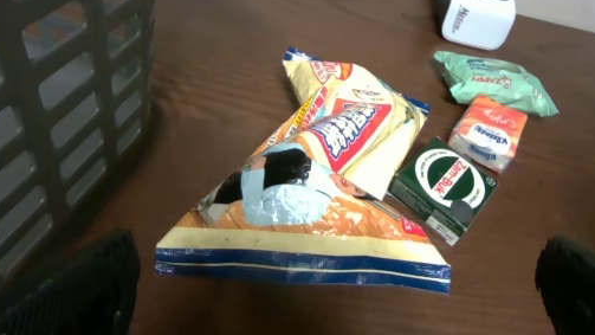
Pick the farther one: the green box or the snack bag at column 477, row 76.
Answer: The snack bag.
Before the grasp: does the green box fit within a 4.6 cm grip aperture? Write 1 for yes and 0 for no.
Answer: 0
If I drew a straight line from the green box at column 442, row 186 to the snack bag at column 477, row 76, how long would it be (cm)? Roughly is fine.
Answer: Around 16 cm.
